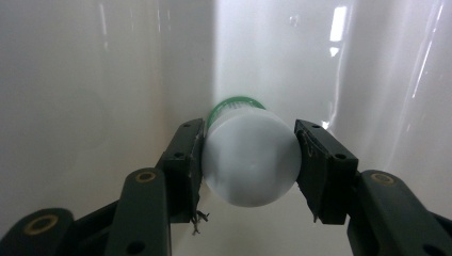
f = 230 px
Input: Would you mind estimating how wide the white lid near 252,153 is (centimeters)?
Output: Maybe 3.8 cm.
